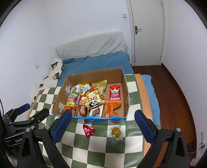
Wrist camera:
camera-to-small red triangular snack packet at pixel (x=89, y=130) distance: 30.6 cm
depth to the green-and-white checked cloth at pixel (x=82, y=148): 27.2 cm
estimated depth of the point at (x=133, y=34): 124.5 cm
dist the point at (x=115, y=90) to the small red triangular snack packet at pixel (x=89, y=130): 23.8 cm
